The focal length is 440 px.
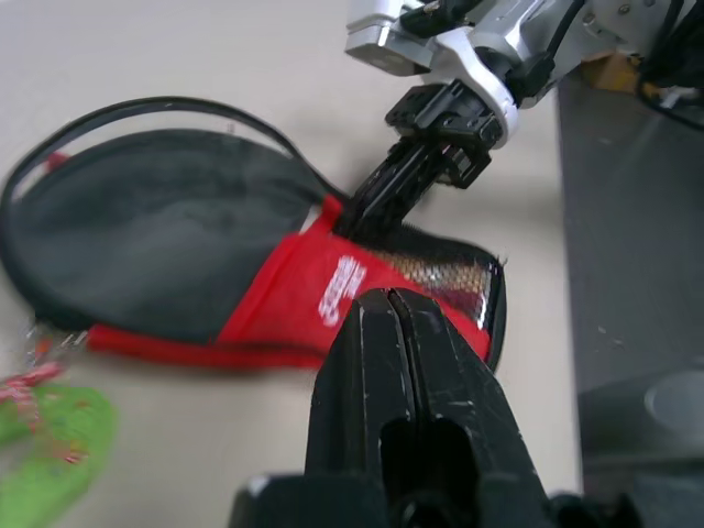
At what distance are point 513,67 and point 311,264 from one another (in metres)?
0.15

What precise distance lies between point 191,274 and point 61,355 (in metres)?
0.07

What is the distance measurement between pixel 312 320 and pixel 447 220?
137 mm

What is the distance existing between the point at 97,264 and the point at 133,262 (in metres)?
0.02

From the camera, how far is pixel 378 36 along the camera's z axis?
0.714ft

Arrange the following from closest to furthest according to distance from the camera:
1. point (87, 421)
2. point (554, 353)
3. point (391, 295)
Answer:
point (391, 295) → point (87, 421) → point (554, 353)

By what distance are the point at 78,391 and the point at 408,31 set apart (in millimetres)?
231

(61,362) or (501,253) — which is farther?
(501,253)

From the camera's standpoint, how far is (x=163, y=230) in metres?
0.25

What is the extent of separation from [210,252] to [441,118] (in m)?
0.15

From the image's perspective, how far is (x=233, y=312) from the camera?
0.21 m

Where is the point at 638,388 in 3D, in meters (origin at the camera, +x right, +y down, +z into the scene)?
(0.238, 0.103, 0.355)

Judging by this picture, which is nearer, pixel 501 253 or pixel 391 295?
pixel 391 295

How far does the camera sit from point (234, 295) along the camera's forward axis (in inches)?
8.86

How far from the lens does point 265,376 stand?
21.0 cm

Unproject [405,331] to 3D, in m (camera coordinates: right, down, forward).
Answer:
(0.009, 0.011, 0.074)

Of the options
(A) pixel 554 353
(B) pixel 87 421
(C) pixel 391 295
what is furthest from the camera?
(A) pixel 554 353

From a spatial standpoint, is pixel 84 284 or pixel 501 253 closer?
pixel 84 284

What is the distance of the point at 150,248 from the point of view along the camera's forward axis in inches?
9.36

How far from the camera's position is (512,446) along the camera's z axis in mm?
58

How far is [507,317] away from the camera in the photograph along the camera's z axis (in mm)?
256

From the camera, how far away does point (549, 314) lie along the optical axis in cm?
26.1

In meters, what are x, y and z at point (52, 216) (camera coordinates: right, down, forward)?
(-0.168, -0.028, 0.241)
